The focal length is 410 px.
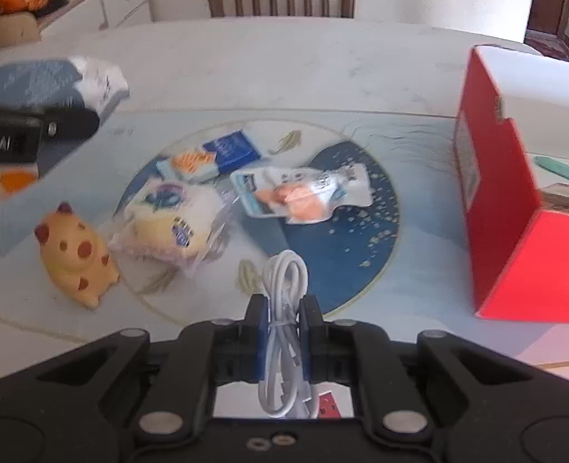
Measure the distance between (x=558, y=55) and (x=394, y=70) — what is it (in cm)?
266.0

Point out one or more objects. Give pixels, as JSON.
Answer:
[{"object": "coiled white cable", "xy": [286, 294]}]

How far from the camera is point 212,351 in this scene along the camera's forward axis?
8.8cm

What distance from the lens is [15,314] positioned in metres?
0.279

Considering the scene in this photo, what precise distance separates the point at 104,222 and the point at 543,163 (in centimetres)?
43.1

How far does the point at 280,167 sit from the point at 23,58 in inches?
25.57

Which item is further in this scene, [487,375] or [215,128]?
[215,128]

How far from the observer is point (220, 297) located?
0.947ft

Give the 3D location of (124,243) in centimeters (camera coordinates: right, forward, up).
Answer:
(-12.1, 29.8, -1.0)

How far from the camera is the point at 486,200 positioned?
0.272m

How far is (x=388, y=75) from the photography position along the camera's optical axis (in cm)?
49.2

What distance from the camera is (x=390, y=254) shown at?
0.306 meters

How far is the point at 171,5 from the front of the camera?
122.8 centimetres

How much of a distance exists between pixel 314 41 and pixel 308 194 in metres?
0.343

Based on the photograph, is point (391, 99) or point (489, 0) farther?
point (489, 0)

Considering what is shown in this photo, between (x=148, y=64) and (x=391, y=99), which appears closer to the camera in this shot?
(x=391, y=99)

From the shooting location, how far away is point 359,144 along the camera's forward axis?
397mm

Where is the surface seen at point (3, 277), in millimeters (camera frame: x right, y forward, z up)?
(-250, 304, -45)
